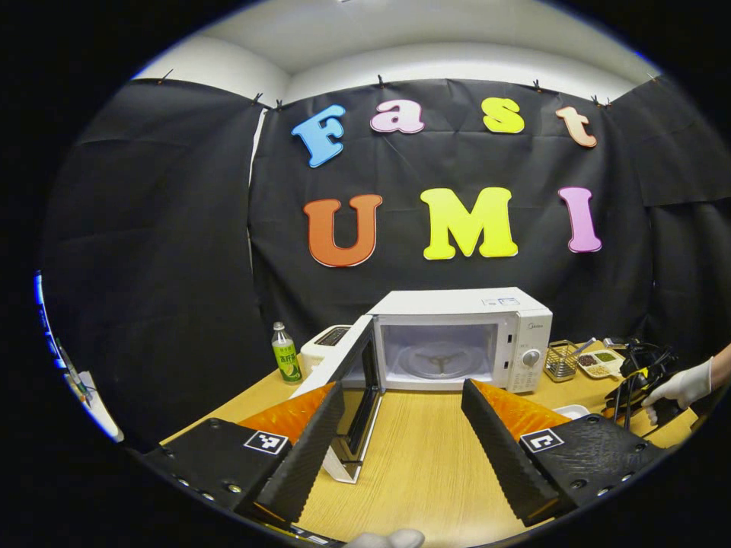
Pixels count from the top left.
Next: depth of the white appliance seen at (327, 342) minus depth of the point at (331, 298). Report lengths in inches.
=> -13.3
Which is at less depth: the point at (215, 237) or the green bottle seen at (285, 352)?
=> green bottle seen at (285, 352)
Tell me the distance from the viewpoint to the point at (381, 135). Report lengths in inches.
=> 32.4
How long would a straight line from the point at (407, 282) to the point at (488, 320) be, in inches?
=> 16.6
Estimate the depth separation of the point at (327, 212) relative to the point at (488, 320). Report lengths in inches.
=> 17.6
